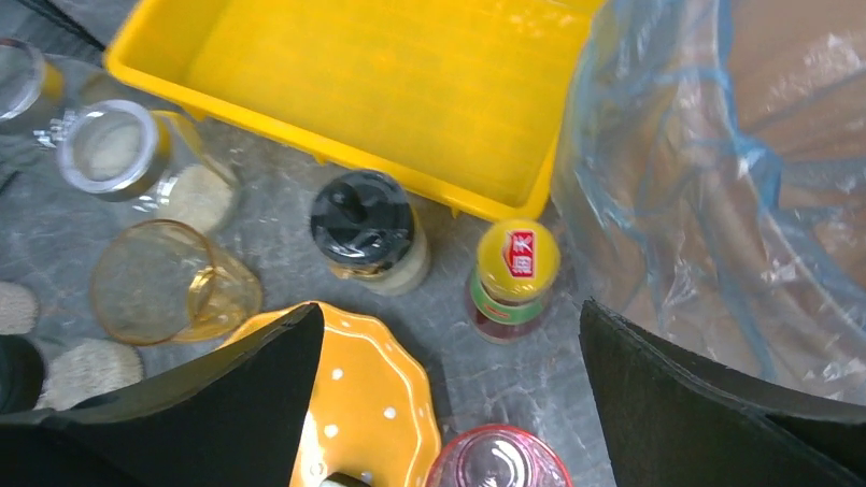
Relative to the jaws, the side-to-side position of the yellow tray at (410, 88) is 1.5 in left.
The side of the gripper that the metal-lidded jar at (366, 226) is on is the left.
By my estimate, the metal-lidded jar at (366, 226) is 10.8 in from the camera.
